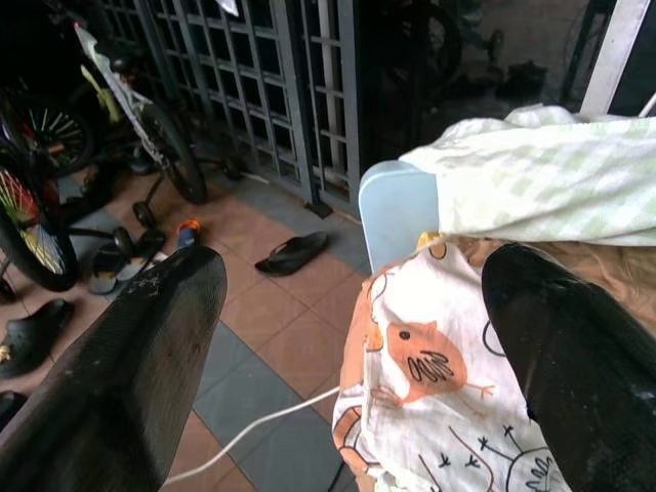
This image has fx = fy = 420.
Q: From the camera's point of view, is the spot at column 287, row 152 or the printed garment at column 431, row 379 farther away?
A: the spot at column 287, row 152
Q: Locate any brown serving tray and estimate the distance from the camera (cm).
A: brown serving tray not visible
